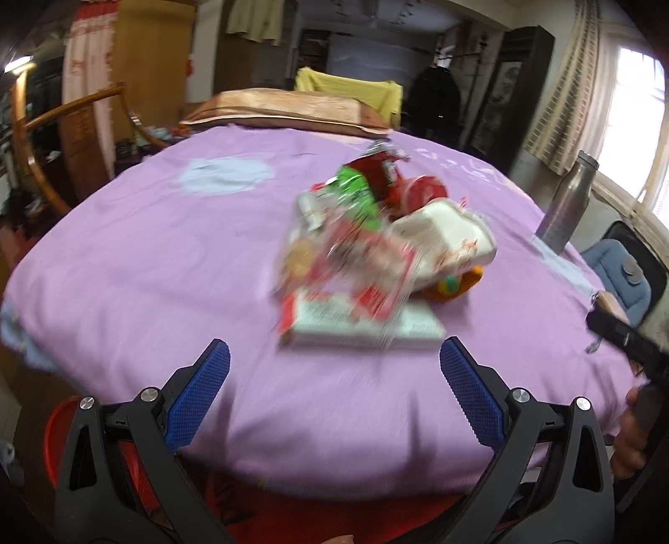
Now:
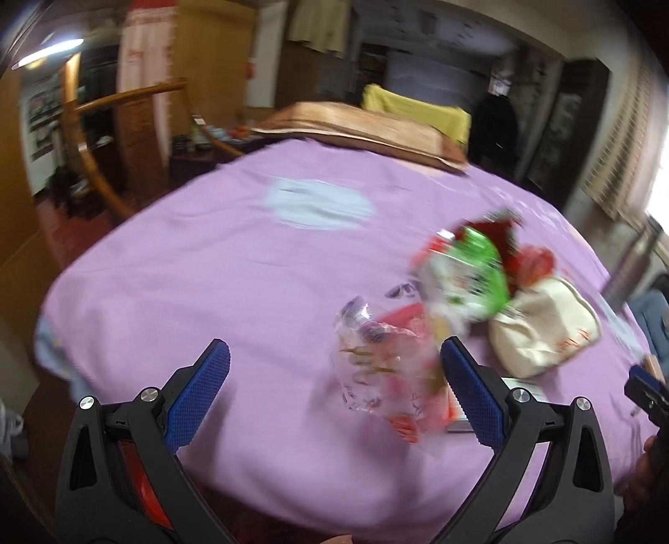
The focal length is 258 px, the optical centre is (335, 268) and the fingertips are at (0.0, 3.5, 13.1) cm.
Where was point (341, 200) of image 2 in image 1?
[246, 169]
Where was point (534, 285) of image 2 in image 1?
[417, 211]
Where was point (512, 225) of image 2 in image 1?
[390, 159]
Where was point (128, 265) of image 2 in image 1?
[64, 243]
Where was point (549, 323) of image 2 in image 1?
[429, 240]
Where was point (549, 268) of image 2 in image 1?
[437, 195]
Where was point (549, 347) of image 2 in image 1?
[429, 262]
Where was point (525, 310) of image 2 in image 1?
[404, 231]
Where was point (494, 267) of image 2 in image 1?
[364, 195]
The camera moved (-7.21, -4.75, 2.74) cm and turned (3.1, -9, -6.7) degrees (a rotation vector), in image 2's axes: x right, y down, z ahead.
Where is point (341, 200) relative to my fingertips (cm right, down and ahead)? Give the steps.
In image 1: (246, 169)
Lens distortion: too large to triangulate
Depth ≈ 36.4 cm
Right of the camera ≈ 0.8 cm
Down from the camera ≈ -9.8 cm
From the fingertips = (right, down, depth) − fingertips = (0.8, -9.8, 36.4) − (0.0, 3.5, 13.1) = (0.8, -13.3, 23.3) cm
Between the fingers? no
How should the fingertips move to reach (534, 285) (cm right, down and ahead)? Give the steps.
In image 1: (417, 211)
Lens distortion: too large to triangulate
Depth ≈ 19.8 cm
Right of the camera ≈ 19.5 cm
Down from the camera ≈ 1.7 cm
From the fingertips = (right, down, depth) − fingertips = (19.5, 1.7, 19.8) − (0.0, 3.5, 13.1) = (19.5, -1.8, 6.7) cm
Between the fingers? no
